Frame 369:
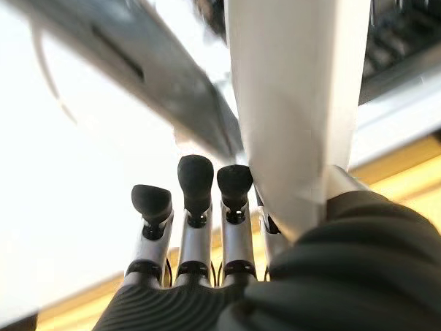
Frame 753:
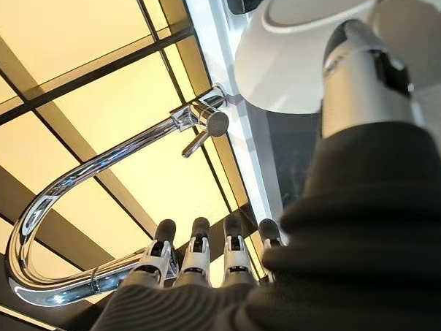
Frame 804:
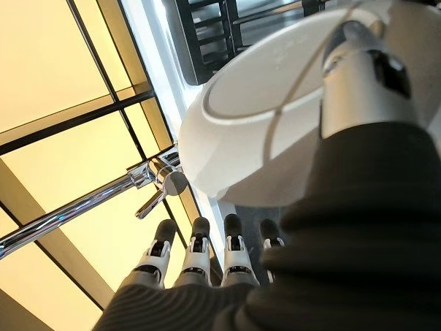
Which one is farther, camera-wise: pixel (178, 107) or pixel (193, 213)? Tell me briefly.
Pixel (193, 213), I'd say.

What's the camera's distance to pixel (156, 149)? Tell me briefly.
Roughly 41.7 centimetres.

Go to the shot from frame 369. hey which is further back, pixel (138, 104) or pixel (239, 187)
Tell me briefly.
Pixel (138, 104) is more distant.

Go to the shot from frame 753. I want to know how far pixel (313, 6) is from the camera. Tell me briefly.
14.8 centimetres, roughly.

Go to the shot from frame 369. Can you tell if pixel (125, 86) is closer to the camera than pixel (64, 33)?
No.

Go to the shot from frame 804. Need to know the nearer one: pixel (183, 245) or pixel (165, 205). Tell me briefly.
Pixel (165, 205) is nearer.

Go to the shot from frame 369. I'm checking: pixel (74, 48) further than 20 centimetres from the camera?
No.

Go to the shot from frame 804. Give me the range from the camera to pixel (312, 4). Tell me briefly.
Close to 22.6 centimetres.

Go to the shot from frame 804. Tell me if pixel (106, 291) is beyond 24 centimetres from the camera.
Yes.

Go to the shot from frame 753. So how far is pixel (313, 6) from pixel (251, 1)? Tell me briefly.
Looks like 16.7 centimetres.

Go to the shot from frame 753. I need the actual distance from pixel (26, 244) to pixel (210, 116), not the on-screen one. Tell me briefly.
Close to 28.7 centimetres.

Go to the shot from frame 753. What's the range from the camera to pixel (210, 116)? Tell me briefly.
Depth: 34.3 centimetres.

